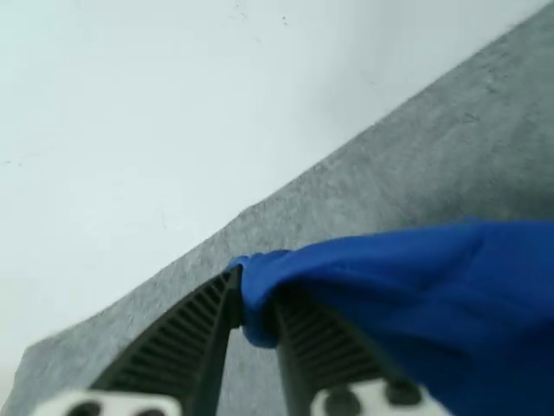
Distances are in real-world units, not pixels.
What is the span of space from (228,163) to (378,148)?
0.133m

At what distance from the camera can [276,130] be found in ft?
1.124

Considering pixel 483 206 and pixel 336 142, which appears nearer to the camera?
pixel 483 206

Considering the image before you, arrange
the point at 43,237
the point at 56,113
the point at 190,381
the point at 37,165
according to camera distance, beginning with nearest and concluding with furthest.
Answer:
the point at 190,381 → the point at 56,113 → the point at 37,165 → the point at 43,237

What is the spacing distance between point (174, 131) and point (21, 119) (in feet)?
0.358

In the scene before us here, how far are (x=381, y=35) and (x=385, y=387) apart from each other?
291 millimetres

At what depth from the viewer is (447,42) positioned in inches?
12.65

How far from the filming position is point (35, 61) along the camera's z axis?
260 millimetres

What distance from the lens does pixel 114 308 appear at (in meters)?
0.446

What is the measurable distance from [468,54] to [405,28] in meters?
0.063

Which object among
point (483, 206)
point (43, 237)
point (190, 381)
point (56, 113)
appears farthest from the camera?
point (43, 237)

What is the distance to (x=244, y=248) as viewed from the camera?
37.6 centimetres

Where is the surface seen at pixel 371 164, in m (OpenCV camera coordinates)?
(0.082, -0.038, 0.332)

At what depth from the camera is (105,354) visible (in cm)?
41.5

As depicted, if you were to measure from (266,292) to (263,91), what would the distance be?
230 millimetres

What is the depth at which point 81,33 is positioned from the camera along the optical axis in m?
0.248

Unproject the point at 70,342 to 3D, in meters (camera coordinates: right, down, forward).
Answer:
(-0.241, 0.157, 0.462)

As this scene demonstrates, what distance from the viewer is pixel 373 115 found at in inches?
13.76

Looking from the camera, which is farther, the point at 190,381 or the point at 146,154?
the point at 146,154

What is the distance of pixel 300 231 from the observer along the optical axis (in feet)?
1.133

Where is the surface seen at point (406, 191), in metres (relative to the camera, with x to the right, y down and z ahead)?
(0.101, -0.014, 0.301)

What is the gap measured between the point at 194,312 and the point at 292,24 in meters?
0.240

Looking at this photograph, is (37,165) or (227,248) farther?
(227,248)
